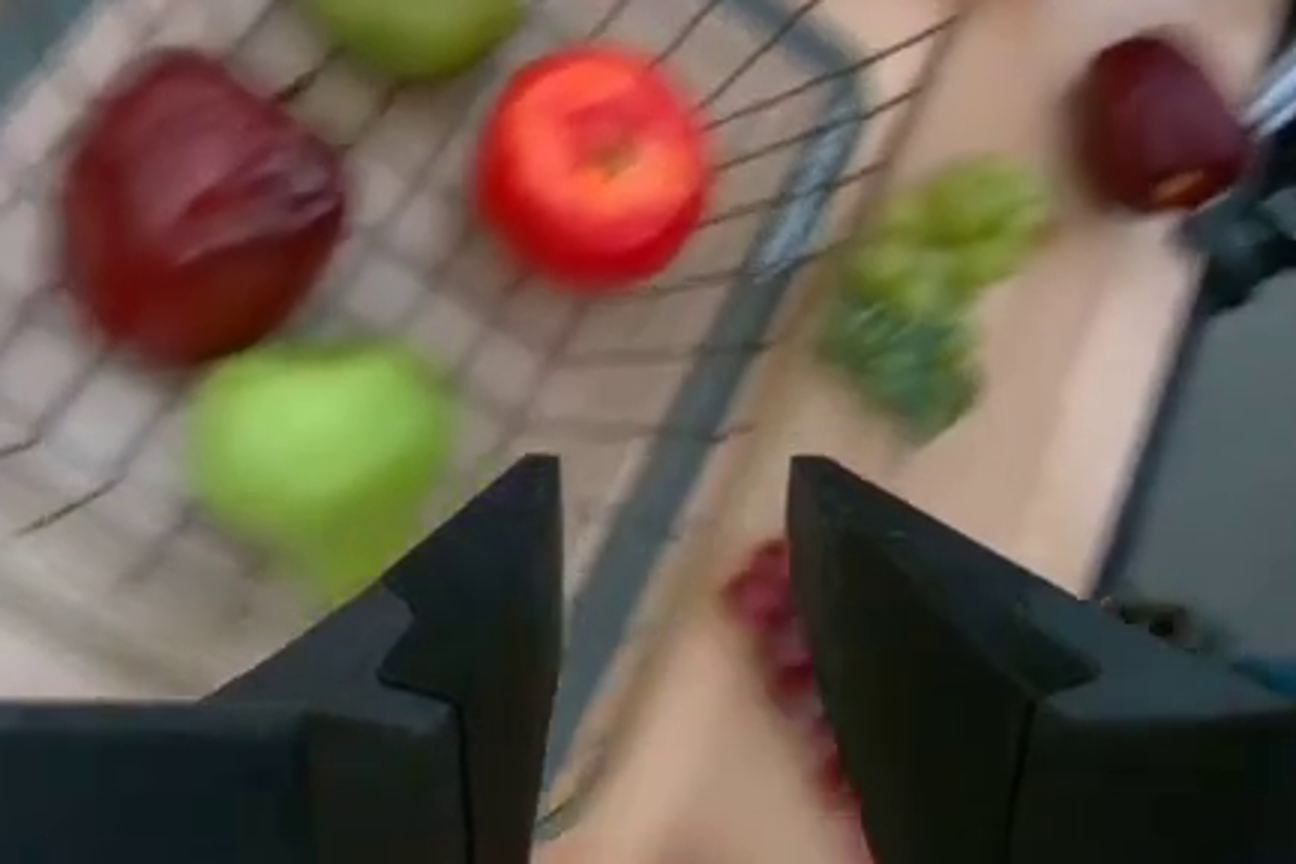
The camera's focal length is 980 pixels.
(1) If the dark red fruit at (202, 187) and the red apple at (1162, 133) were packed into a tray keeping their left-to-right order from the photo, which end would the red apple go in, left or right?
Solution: Right.
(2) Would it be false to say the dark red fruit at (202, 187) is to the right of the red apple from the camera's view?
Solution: Yes.
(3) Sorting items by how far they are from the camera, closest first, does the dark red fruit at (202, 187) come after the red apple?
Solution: No.
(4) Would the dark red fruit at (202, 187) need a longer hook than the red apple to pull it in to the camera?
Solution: No.
